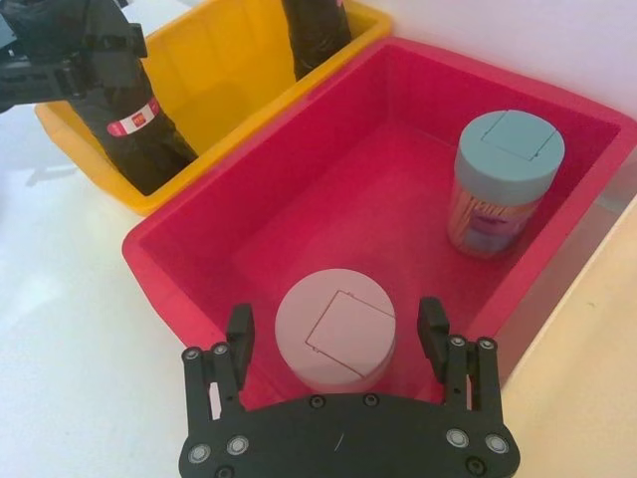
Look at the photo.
Depth difference? the spot at pixel <484, 283> vs. the spot at pixel <531, 450>.
4.6 centimetres

Depth difference? the spot at pixel <374, 229> vs. the spot at pixel <243, 428>.
17.0 centimetres

Depth difference? the spot at pixel <83, 210> vs. the spot at pixel <177, 438>.
10.3 centimetres

